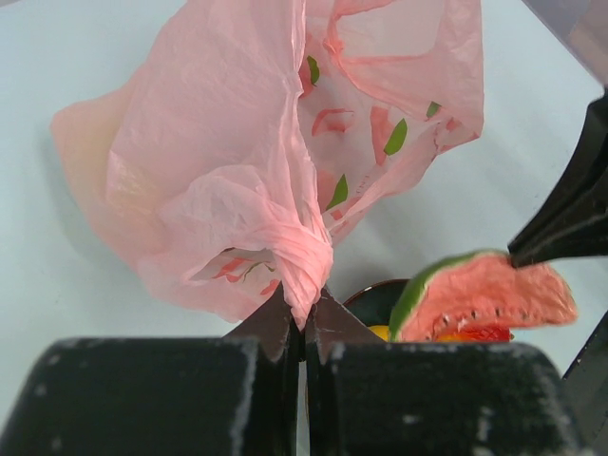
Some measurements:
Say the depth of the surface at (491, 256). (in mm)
266 millimeters

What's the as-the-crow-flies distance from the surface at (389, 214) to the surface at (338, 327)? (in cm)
34.4 centimeters

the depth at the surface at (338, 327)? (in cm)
8.8 centimeters

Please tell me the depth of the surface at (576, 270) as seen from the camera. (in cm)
46.5 centimeters

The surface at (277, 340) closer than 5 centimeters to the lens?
No

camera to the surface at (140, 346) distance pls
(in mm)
34 millimeters

